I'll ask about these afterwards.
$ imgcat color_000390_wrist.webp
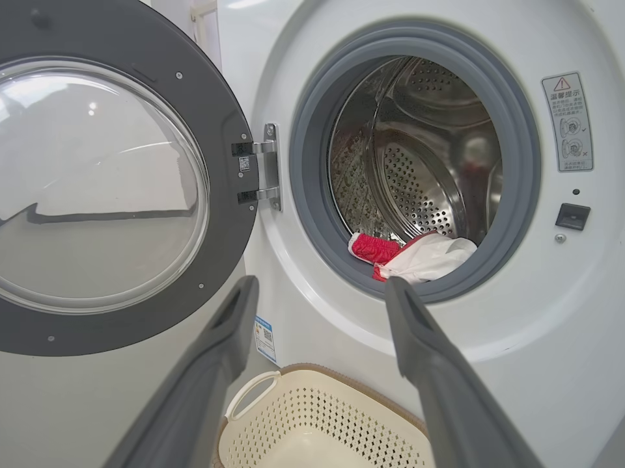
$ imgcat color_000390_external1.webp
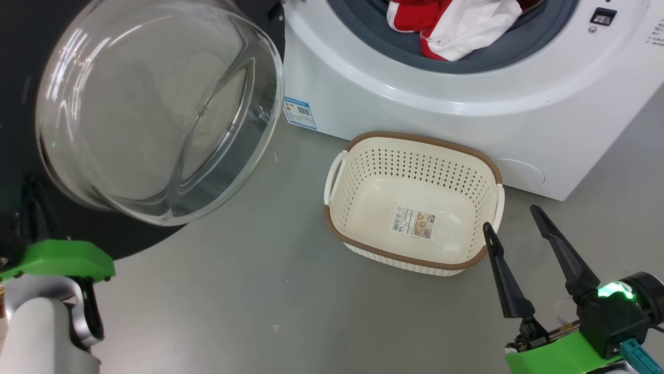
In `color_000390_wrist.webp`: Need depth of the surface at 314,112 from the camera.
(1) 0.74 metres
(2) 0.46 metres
(2)
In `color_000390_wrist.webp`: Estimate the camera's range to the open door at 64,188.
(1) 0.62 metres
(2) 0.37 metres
(2)
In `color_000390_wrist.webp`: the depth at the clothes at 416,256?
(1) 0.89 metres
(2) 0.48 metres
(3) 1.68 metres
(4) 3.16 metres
(2)
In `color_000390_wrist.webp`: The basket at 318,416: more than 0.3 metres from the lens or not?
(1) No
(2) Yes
(2)
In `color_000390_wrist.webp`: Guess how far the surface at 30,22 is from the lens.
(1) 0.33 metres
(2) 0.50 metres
(1)
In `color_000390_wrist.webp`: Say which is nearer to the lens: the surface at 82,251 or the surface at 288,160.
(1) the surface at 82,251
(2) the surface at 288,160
(1)
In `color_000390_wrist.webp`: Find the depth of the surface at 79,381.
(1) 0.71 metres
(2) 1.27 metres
(1)
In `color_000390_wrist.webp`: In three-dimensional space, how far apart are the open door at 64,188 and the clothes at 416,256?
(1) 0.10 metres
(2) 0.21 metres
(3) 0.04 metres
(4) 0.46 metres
(4)
